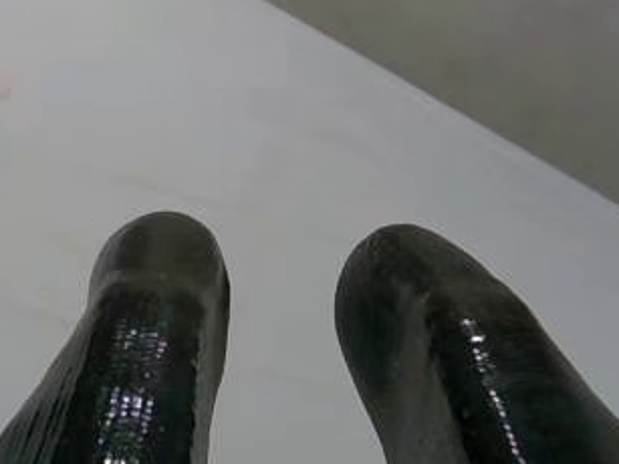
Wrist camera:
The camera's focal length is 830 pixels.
Given point <23, 265> and point <448, 410>, return the one closer to the camera.
point <448, 410>
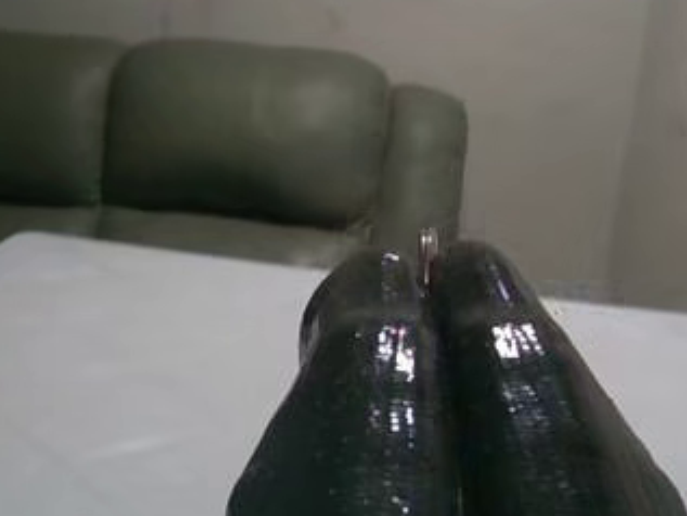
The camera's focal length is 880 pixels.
Given point <131, 400> and point <514, 300>, return the one closer to the camera.
point <514, 300>
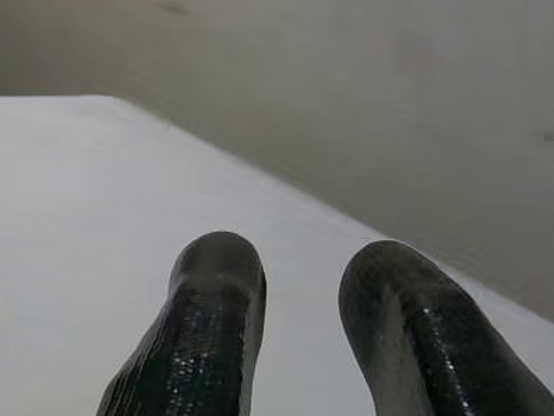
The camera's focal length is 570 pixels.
Given point <289, 32> and point <380, 385>, return the one closer to the camera.
point <380, 385>
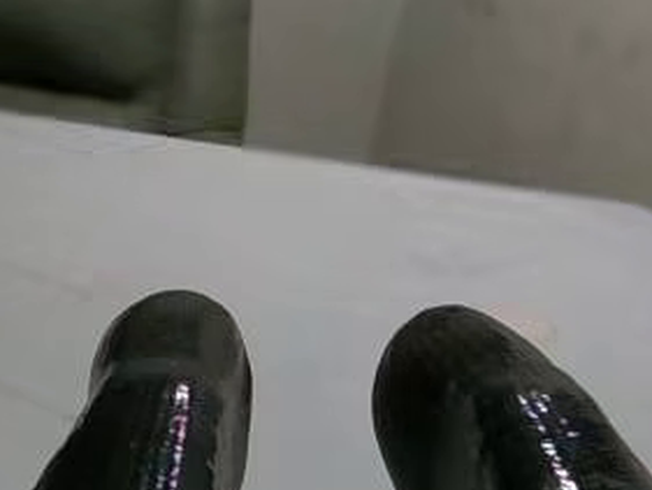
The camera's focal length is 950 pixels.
Given point <135, 175> and point <140, 344>, return the one closer to the camera.
point <140, 344>
